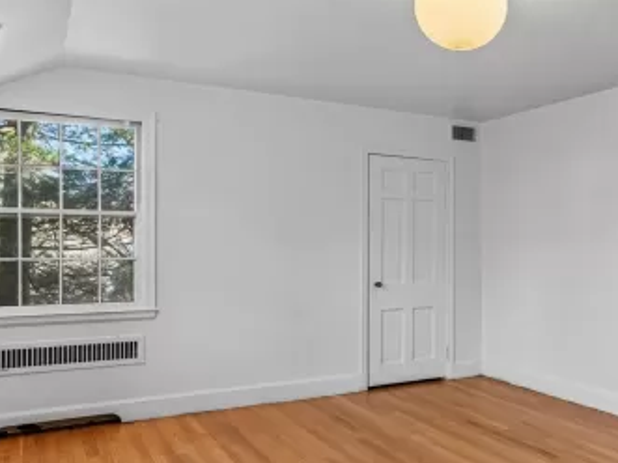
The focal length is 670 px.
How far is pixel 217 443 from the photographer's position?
15.2 ft

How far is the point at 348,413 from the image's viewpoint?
5253 millimetres

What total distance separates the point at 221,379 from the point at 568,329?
2.87 meters

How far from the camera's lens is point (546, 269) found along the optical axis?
5611 mm

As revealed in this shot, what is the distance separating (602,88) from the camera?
4.92 meters

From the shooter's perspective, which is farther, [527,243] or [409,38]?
[527,243]

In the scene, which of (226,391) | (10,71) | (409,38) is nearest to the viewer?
(409,38)

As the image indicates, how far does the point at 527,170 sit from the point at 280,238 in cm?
228

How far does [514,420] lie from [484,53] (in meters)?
2.66

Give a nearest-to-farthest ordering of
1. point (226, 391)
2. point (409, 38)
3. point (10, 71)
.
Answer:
point (409, 38) → point (10, 71) → point (226, 391)

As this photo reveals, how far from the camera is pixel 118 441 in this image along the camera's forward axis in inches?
189

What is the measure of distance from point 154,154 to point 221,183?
1.76 feet

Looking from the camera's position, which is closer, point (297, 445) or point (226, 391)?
point (297, 445)

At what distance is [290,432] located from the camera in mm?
4808

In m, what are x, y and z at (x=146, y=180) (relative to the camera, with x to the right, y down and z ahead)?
(-1.16, -0.38, 5.45)

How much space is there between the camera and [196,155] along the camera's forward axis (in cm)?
558

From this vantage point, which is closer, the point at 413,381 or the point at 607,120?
the point at 607,120

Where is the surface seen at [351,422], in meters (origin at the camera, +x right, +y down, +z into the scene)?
(0.33, 1.42, 4.97)

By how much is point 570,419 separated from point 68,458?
338 cm

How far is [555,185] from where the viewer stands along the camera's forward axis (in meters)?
5.50

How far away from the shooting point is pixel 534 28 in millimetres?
3658

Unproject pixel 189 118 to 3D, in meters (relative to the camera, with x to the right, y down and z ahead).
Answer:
(-0.87, -0.87, 5.56)

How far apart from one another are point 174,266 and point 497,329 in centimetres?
299
